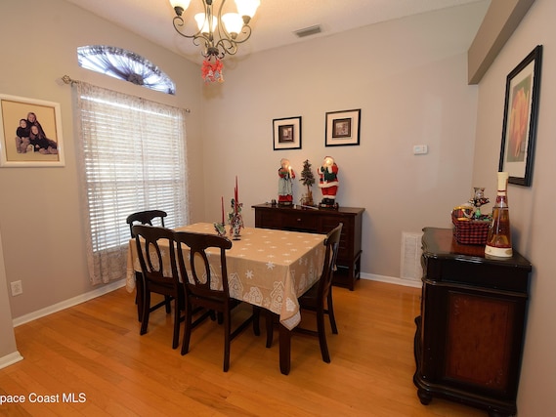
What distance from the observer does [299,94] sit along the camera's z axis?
148 inches

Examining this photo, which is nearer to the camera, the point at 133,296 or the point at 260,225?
the point at 133,296

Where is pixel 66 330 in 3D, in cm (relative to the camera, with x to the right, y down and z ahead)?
(-180, 104, 244)

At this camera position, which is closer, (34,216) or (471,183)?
(34,216)

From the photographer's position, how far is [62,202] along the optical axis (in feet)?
9.03

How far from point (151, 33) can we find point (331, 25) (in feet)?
6.76

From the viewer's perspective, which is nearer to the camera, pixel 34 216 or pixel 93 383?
pixel 93 383

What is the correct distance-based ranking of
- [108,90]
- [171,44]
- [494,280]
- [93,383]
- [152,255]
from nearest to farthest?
1. [494,280]
2. [93,383]
3. [152,255]
4. [108,90]
5. [171,44]

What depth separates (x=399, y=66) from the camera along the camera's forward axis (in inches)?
128

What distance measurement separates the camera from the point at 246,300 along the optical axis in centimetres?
196

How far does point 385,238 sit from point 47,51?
3.90 metres

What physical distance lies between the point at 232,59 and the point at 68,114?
2.26m

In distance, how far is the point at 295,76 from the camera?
3757 millimetres

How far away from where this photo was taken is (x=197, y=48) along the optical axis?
380 cm

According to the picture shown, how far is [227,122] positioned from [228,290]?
301 cm

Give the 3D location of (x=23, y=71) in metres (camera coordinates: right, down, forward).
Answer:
(-2.18, -1.17, 2.43)

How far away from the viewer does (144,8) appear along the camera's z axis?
2823 millimetres

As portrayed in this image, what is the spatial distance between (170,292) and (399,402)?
1698 mm

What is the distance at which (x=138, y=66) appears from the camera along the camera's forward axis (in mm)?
3506

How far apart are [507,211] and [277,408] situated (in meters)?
1.63

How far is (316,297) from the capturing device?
208cm

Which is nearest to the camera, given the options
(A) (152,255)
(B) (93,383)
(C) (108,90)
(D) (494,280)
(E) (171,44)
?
(D) (494,280)

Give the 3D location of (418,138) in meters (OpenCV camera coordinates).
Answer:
(1.51, -0.76, 3.24)
